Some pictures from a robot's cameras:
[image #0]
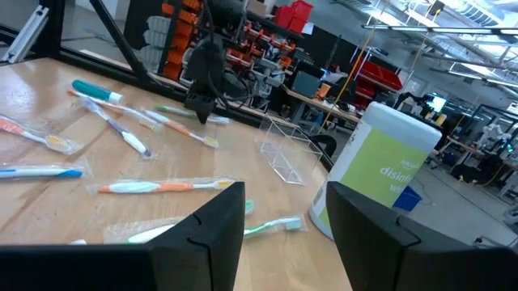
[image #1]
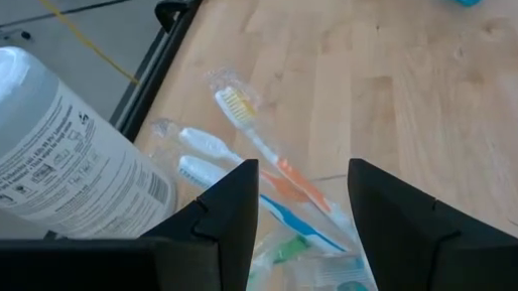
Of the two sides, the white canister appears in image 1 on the left.
